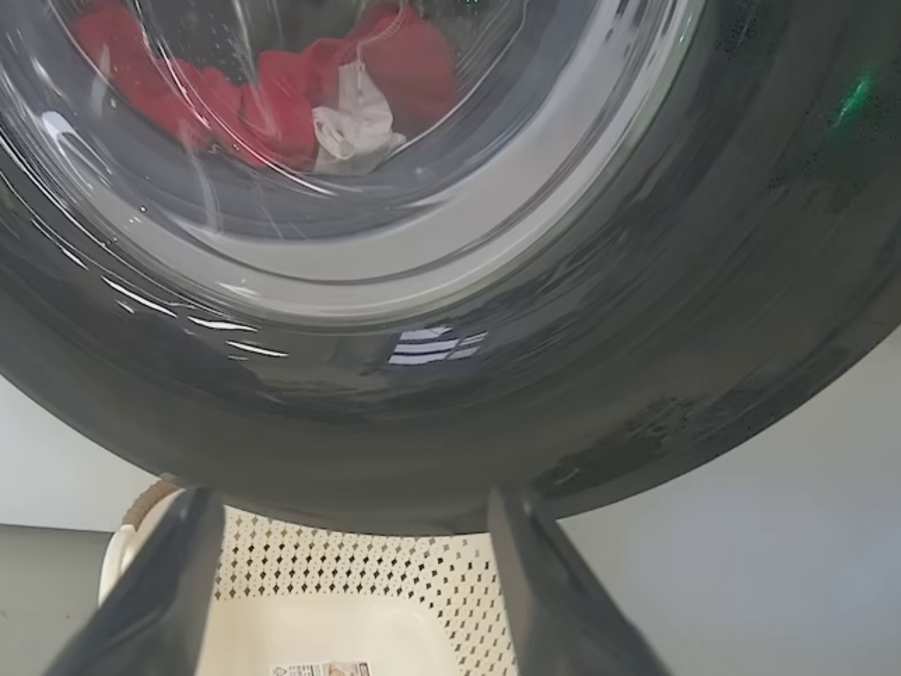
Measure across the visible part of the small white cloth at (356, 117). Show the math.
Physical span: about 4.9 cm
Opposite edges: (316, 138), (386, 103)
Apparent span = sqrt((386 - 316)^2 + (138 - 103)^2) = 78 px
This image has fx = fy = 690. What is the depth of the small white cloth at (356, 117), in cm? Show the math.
Depth = focal length * physical span / apparent span = 690 * 4.9 / 78 = 43.3 cm
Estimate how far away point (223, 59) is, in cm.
40.8
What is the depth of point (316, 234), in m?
0.392
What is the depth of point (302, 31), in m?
0.406
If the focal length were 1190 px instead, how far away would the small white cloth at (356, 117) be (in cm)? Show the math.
Depth = focal length * physical span / apparent span = 1190 * 4.9 / 78 = 74.8 cm
